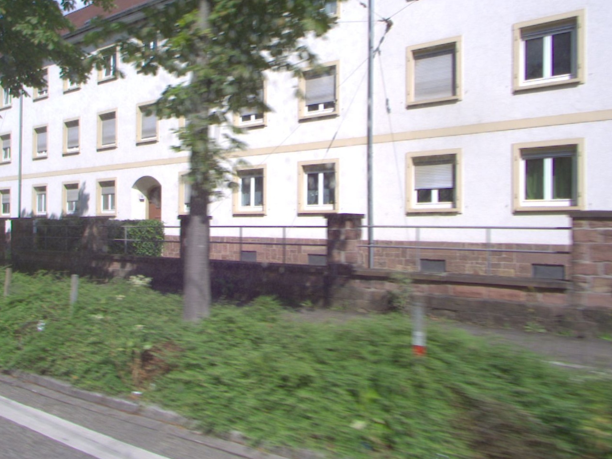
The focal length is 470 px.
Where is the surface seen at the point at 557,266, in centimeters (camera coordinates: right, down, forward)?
(607, 84, 1231)

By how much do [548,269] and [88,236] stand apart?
462 inches

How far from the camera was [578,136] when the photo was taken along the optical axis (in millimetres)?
12040

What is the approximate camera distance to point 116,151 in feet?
66.2

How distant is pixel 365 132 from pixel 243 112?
9.53m

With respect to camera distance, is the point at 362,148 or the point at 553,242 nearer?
the point at 553,242

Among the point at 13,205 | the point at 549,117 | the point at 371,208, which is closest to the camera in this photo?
the point at 549,117

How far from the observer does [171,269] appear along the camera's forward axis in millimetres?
10352

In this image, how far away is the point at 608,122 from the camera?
38.7 feet

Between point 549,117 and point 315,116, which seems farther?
point 315,116

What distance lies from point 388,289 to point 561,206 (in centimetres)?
682

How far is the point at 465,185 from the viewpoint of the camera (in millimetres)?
13261

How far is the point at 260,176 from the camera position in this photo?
54.9 feet

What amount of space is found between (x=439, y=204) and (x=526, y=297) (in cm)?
692

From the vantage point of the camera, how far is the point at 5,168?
81.3 feet

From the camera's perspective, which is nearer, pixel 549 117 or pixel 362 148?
pixel 549 117

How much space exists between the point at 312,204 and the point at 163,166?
6.96 meters

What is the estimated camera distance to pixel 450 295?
24.6 ft

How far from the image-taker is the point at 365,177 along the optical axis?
14620 millimetres

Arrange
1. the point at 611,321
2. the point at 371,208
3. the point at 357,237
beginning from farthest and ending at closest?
the point at 371,208
the point at 357,237
the point at 611,321

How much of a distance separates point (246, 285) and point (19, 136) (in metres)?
21.6

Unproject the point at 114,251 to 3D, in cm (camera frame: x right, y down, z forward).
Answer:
(-576, 65, 1352)

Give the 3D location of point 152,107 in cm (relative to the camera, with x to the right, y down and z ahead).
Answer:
(-181, -138, 529)
